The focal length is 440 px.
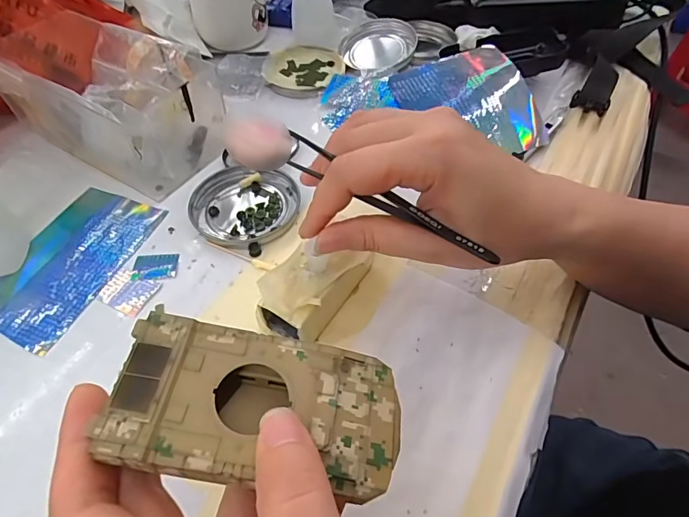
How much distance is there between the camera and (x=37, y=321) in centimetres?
27.4

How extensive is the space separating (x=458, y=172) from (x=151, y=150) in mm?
231

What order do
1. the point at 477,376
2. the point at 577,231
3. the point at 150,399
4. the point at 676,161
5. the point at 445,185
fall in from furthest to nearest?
the point at 676,161 > the point at 477,376 > the point at 577,231 > the point at 445,185 > the point at 150,399

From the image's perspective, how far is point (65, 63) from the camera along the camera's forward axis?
0.401 meters

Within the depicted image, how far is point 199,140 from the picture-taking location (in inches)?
13.82

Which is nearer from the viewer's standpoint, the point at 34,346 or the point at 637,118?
the point at 34,346

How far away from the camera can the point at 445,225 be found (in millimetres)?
209

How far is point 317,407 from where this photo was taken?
153mm

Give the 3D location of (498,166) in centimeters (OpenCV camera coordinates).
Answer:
(6.9, -4.1, 19.7)

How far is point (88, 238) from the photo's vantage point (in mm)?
317

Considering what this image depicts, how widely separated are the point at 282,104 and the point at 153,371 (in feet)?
1.054

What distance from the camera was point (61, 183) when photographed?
355mm

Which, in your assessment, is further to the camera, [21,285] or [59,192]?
[59,192]

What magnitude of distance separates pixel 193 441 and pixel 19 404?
17.0 centimetres

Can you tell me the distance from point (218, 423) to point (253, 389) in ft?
0.092

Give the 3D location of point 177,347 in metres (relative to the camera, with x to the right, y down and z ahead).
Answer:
(-0.059, 0.031, 0.156)

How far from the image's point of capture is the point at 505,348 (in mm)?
257

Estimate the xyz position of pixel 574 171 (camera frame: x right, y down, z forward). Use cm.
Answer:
(17.7, -6.7, 34.1)

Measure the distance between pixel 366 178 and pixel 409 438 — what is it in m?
0.135

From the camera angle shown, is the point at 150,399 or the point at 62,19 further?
the point at 62,19

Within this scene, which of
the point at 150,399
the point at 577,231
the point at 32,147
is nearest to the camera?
the point at 150,399

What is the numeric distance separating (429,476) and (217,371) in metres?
0.128

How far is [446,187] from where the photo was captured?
19.5 cm
